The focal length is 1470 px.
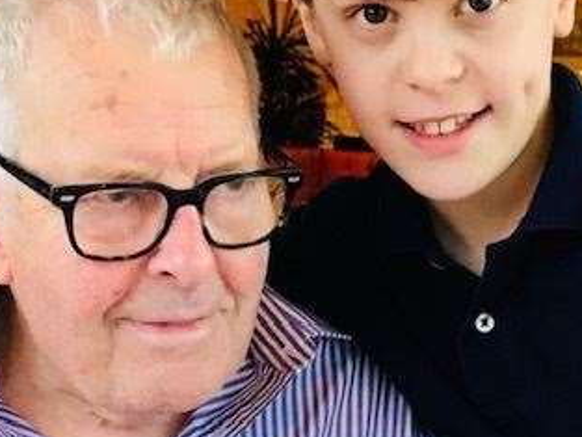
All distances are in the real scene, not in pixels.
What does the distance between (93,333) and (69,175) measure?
142 mm

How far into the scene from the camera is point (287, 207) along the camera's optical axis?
4.66 ft

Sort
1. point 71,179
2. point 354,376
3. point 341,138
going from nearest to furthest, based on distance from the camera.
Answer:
point 71,179 → point 354,376 → point 341,138

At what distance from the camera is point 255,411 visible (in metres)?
1.46

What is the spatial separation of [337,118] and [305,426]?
12181 millimetres

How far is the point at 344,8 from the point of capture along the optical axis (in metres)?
1.31

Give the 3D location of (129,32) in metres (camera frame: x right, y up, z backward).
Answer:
(-0.14, 0.17, -1.31)

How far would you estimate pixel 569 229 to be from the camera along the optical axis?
1371 mm

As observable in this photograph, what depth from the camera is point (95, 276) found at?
1.28 meters

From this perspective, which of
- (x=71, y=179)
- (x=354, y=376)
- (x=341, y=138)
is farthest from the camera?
(x=341, y=138)

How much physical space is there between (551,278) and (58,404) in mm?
495

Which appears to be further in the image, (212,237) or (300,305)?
(300,305)

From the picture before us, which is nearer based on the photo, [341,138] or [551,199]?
[551,199]

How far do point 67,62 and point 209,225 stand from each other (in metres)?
0.19

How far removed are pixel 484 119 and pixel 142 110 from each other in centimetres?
30

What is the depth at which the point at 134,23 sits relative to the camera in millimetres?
1312

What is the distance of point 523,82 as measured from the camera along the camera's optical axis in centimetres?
131

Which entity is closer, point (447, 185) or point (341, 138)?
point (447, 185)

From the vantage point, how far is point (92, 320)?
1.30 metres

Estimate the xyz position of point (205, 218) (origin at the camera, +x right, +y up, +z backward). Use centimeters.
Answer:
(-8, 0, -130)

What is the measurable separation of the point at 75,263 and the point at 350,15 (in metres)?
0.33

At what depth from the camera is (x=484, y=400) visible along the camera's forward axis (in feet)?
4.58

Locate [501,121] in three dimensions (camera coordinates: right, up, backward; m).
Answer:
(0.19, 0.09, -1.32)
